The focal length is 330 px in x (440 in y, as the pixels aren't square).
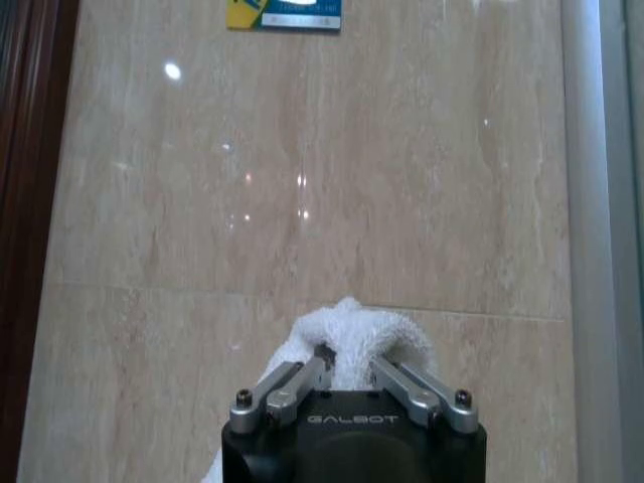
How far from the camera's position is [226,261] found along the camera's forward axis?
31.0cm

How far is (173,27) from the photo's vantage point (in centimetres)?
34.8

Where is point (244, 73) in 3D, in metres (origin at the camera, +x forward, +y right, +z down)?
(0.337, -0.083, -0.134)

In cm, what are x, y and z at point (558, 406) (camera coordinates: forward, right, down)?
(27.4, 19.8, 10.0)

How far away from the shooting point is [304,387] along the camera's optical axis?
143 mm

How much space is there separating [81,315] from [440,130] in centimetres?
37.1

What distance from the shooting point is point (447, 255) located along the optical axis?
11.62 inches

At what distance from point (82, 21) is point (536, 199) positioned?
481 millimetres

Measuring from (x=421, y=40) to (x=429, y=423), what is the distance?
0.976 feet

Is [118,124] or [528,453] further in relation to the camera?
[118,124]

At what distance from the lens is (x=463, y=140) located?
12.27 inches

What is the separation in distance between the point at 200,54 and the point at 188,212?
0.128 meters

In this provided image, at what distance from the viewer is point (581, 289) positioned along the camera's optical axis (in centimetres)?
28.0

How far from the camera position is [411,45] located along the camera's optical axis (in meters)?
0.330

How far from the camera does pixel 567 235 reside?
0.294 metres

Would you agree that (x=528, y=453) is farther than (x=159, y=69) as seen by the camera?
No

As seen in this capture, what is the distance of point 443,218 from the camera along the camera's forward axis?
0.985ft

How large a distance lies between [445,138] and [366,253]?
113mm

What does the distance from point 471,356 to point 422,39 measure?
0.235 m

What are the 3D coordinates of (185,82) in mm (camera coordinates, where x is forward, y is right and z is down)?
(339, -144, -129)

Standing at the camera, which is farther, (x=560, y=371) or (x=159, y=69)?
(x=159, y=69)
